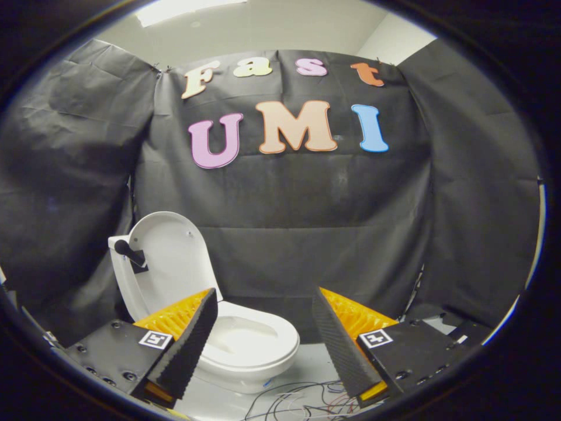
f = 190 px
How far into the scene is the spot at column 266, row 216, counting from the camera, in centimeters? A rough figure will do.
84
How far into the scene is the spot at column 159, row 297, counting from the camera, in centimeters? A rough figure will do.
45
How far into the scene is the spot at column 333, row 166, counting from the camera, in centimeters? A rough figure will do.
81
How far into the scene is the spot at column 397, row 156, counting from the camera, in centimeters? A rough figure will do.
79
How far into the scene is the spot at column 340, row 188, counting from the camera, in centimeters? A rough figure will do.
81
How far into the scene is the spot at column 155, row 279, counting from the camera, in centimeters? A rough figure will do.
46
